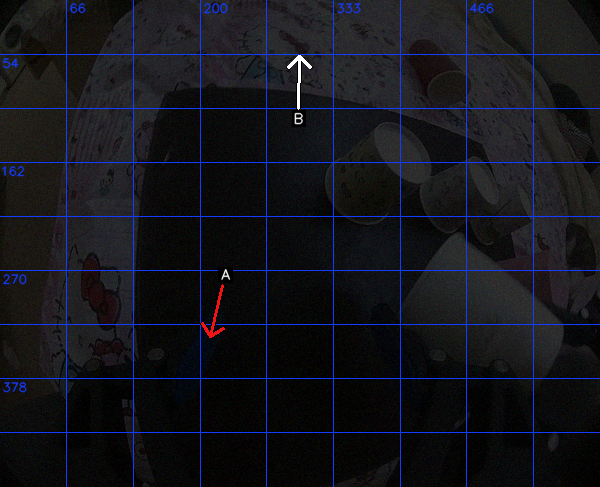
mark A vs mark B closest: mark A
